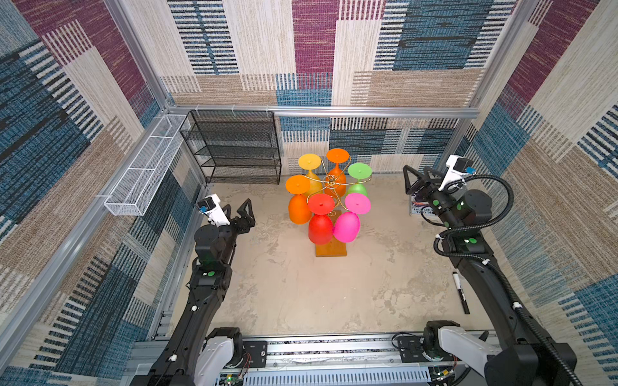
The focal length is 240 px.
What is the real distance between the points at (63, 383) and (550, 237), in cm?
127.4
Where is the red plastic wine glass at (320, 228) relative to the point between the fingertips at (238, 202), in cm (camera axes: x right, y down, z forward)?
25.4, 8.1, -0.2
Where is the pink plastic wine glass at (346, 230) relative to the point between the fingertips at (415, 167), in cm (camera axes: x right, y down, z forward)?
-18.6, 19.1, 8.3
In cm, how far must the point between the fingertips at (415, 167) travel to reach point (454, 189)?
12.8
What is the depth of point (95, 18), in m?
0.656
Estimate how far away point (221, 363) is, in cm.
58.8
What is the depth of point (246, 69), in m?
0.858
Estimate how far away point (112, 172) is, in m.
0.701
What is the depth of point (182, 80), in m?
0.884
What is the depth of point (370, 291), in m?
0.873
